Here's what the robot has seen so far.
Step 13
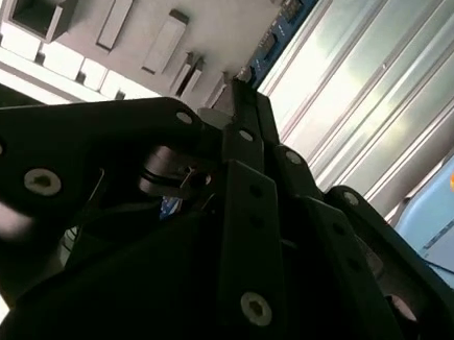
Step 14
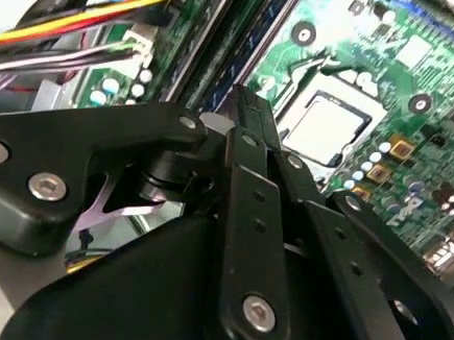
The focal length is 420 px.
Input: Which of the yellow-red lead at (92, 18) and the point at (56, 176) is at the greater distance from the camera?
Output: The yellow-red lead at (92, 18)
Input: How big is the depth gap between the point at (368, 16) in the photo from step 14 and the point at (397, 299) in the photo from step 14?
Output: Approximately 8.1cm
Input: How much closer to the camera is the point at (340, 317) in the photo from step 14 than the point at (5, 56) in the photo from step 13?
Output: 28.8cm
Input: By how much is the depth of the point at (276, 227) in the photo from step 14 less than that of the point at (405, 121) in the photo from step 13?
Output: 31.0cm
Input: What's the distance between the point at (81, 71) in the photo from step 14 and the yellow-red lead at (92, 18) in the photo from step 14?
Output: Approximately 7.7cm
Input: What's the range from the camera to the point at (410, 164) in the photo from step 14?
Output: Approximately 24.0cm
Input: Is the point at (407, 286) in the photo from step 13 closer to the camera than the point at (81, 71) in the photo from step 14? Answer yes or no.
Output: Yes
